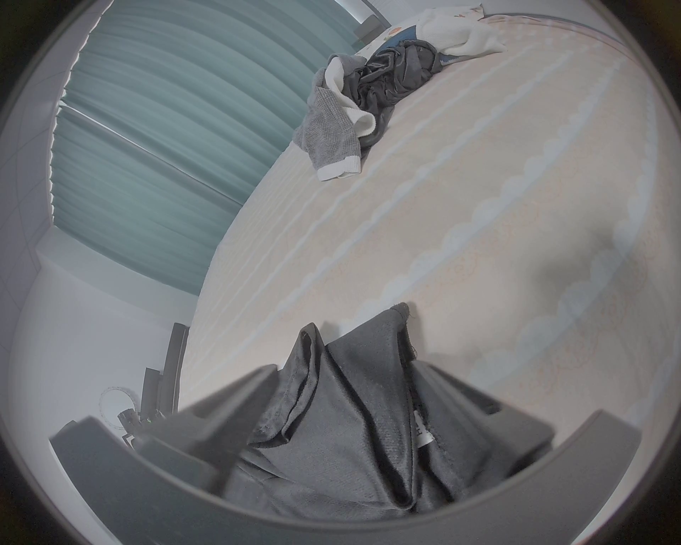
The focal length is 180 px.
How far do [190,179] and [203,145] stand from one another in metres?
0.316

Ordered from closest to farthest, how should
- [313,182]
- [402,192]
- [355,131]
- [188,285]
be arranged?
[402,192], [355,131], [313,182], [188,285]

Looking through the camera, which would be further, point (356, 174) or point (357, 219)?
point (356, 174)

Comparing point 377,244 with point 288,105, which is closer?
point 377,244

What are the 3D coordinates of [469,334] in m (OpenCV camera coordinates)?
(0.072, 0.034, 0.086)

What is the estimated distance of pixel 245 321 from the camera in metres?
0.307

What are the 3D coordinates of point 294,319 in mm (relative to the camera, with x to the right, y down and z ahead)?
(-52, 53, 202)

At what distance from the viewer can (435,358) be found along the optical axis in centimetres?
9.4

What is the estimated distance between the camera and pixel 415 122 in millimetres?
191

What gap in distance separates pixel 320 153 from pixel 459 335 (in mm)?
308

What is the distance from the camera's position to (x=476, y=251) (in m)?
0.099

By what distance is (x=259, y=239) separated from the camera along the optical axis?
0.438 metres

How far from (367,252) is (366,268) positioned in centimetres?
1.5

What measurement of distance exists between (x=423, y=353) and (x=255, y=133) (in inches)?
63.99

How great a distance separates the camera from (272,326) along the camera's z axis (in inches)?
9.09

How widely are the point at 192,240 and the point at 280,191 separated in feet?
5.663

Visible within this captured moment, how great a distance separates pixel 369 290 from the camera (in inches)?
5.80

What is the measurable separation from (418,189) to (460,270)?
87 mm

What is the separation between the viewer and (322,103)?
0.204 m

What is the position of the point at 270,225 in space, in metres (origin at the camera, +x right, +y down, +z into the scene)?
(-0.170, -0.115, 0.422)

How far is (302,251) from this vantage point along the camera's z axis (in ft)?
0.821

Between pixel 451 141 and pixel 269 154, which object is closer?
pixel 451 141

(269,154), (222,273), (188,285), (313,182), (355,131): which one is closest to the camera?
(355,131)
